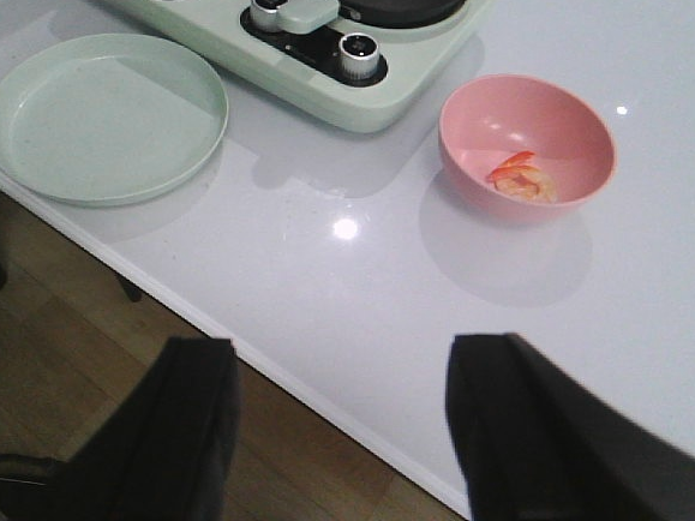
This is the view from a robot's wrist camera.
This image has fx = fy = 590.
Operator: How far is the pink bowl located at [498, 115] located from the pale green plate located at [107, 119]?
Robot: 323 mm
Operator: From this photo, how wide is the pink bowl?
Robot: 134 mm
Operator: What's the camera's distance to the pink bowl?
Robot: 493 mm
